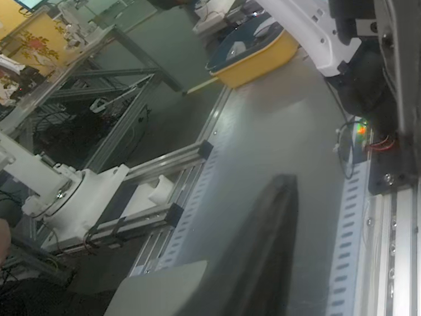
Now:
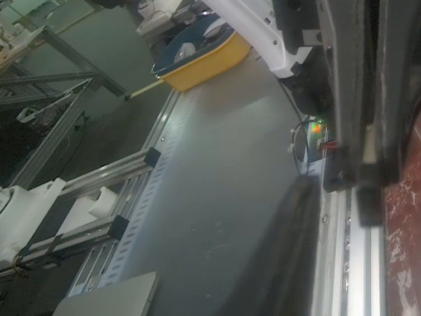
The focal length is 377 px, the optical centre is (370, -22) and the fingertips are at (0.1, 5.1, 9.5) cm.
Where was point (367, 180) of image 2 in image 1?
out of view
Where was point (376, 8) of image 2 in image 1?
out of view
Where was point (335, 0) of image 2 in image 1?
out of view
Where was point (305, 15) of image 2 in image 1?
[359, 3]
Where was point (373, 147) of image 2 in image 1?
out of view
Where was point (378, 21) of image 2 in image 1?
out of view
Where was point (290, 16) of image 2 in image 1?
[344, 4]
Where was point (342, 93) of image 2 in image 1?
[404, 78]
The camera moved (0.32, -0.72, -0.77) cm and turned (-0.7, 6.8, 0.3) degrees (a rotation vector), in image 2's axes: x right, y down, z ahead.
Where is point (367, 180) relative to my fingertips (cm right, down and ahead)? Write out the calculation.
Same point in image 1: out of view, so can't triangulate
Depth by eye ≈ 8.9 cm
Right of the camera ≈ -0.1 cm
Down from the camera ≈ 4.5 cm
From the fingertips = (right, down, depth) − fingertips = (-0.1, 4.5, 8.9) − (0.1, 5.1, 9.5) = (-0.2, -0.6, -0.6) cm
Would closing now pinch that exact spot? yes
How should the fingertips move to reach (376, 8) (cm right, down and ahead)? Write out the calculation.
Same point in image 1: out of view, so can't triangulate
Depth by eye ≈ 13.0 cm
Right of the camera = (x − centre x) × depth ÷ focal length = (376 − 370) × 13.0 ÷ 377 = 0.2 cm
Down from the camera = (y − centre y) × depth ÷ focal length = (8 − (-22)) × 13.0 ÷ 377 = 1.0 cm
From the fingertips = (right, down, depth) − fingertips = (0.2, 1.0, 13.0) − (0.1, 5.1, 9.5) = (0.1, -4.1, 3.5) cm
Would closing now pinch that exact spot? no
